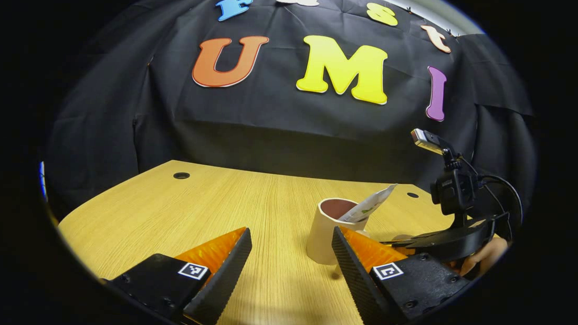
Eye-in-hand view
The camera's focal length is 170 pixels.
In the actual world, the surface at (242,203) is how far from the surface at (287,234)?
1) 9.6 centimeters 2) 4.8 centimeters 3) 6.8 centimeters 4) 13.7 centimeters
4
How far from the camera would you say the surface at (208,194) is?
1) 36.6 centimeters 2) 24.6 centimeters 3) 16.6 centimeters
1
Taking the surface at (287,234) as the closer one, how much farther is the surface at (242,203)?
1) 4.9 centimeters 2) 2.9 centimeters 3) 8.3 centimeters
3
Which would the camera see as farther away: the surface at (296,127) or the surface at (355,282)?
1) the surface at (355,282) 2) the surface at (296,127)
2
I need to know if the surface at (261,91) is closer than 100 centimeters to the camera.
1) Yes 2) No
1
